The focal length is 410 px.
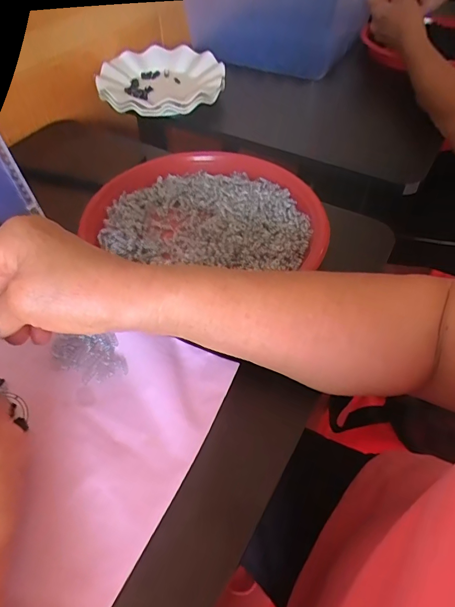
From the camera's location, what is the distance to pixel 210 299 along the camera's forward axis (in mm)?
258

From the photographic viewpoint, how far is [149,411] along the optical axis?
30.3 cm

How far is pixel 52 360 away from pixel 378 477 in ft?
1.047

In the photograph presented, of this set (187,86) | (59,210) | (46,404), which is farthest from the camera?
(187,86)

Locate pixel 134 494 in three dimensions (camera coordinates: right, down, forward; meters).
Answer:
(-0.060, 0.123, 0.265)

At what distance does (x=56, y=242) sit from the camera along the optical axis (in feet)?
0.791

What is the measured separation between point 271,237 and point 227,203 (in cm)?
6.0

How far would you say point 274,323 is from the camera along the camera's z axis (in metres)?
0.271

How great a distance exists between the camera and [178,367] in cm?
32.1

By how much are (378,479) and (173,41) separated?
29.10 inches

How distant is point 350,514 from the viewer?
1.190ft

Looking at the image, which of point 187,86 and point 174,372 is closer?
point 174,372

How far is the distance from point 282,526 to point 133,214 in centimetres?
35.2

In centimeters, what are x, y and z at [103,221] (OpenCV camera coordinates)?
(-12.8, -8.5, 42.5)

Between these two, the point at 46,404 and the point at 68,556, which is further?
the point at 46,404

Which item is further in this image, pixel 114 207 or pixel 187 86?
pixel 187 86

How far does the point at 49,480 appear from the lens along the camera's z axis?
0.268m

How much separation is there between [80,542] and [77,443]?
65 millimetres

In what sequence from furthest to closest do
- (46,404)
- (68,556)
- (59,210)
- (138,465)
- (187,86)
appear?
(187,86), (59,210), (46,404), (138,465), (68,556)

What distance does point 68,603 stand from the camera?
22.4 cm

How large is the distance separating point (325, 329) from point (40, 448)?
0.210 meters

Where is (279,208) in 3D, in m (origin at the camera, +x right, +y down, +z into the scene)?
(0.053, -0.099, 0.426)

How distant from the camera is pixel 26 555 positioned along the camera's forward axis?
9.36 inches
